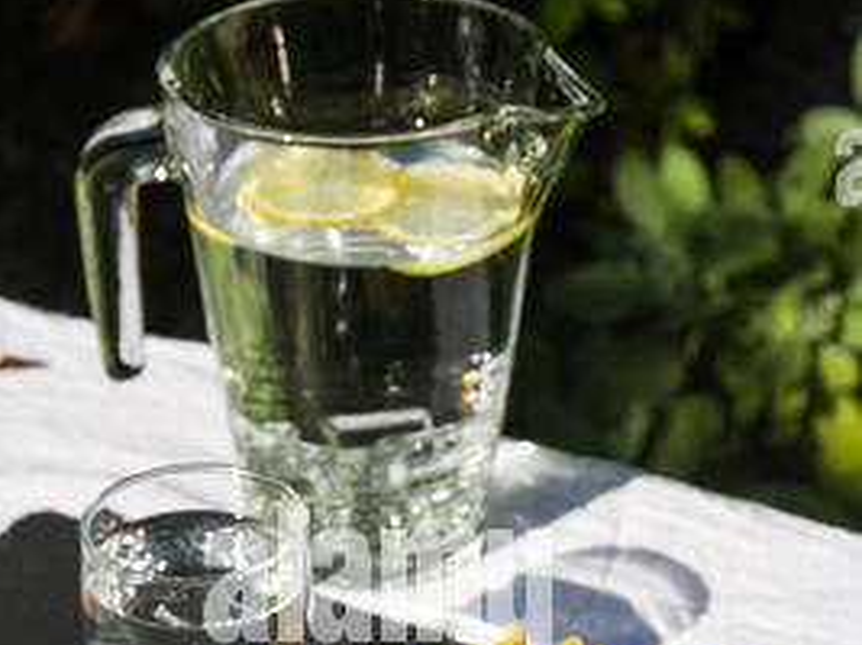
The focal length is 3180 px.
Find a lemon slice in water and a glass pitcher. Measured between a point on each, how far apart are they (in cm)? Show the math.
Lemon slice in water: at (318, 185), depth ≈ 113.5 cm
Glass pitcher: at (350, 240), depth ≈ 114.7 cm
Offset across the image ≈ 2.1 cm
Depth offset = 114.7 - 113.5 = 1.2 cm
Straight-line distance = √(offset across the image² + depth offset²) = √(2.1² + 1.2²) = 2.4 cm
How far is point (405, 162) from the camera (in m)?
1.118
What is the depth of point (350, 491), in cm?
121.5
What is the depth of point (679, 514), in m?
1.277
